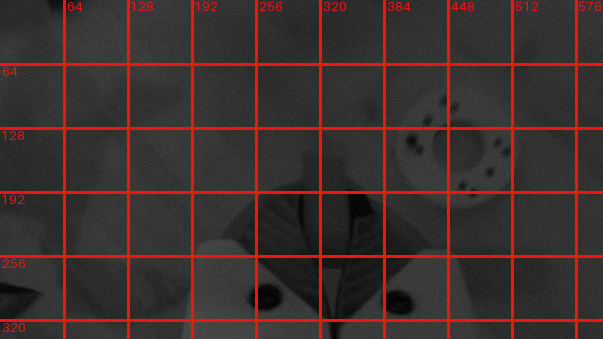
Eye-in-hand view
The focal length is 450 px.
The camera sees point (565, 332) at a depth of three hundred thirteen millimetres.
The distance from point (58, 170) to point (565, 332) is four hundred five millimetres.
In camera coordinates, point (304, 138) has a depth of three hundred fifty-two millimetres.
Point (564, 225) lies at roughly three hundred twenty-three millimetres from the camera.
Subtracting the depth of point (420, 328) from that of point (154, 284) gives two hundred twenty-five millimetres.
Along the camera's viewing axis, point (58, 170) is three hundred seventy millimetres out.
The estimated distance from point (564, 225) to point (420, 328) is two hundred fifty-five millimetres.
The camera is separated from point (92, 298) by three hundred fifty-four millimetres.
